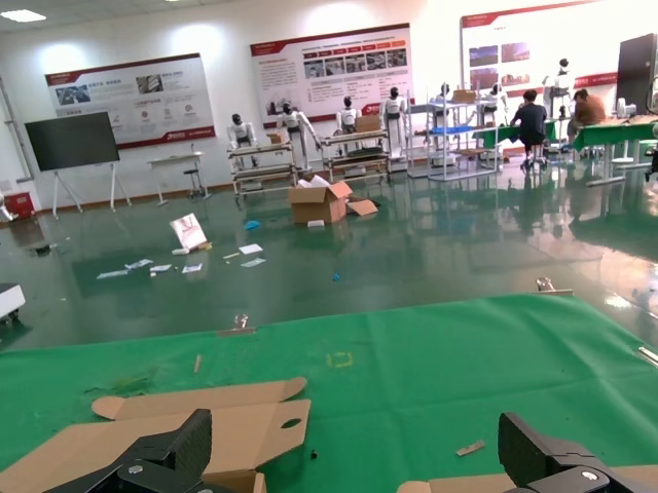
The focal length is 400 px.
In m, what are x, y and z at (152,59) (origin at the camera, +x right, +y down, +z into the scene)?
(-2.548, -2.715, 5.696)

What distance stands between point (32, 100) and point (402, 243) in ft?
19.413

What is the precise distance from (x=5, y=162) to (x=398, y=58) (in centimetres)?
588.5

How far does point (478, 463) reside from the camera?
0.414m

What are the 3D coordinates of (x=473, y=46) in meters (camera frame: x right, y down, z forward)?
(2.070, -2.948, 5.814)

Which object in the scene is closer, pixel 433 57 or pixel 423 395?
pixel 423 395

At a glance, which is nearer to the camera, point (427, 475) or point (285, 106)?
point (427, 475)

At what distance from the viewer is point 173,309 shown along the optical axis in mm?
2804

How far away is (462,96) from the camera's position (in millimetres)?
5007

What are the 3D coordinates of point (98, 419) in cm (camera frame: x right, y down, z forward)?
(-33.0, 24.2, 56.4)

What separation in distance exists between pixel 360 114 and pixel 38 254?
172.06 inches

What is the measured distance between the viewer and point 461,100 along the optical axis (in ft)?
16.341

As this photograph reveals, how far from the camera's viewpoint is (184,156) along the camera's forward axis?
6022 millimetres

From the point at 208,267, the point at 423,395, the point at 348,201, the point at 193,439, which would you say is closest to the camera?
the point at 193,439

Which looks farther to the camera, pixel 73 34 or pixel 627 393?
pixel 73 34

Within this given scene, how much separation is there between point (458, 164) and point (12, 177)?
21.732 feet

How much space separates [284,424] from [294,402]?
5.5 centimetres

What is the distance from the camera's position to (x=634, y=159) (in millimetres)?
4805

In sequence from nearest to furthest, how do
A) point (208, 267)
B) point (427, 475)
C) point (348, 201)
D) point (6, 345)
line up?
point (427, 475), point (6, 345), point (208, 267), point (348, 201)

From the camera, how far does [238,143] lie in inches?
220.92

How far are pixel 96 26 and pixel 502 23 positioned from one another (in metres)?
5.804

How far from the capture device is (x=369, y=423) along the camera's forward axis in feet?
1.615

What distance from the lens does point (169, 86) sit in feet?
18.968
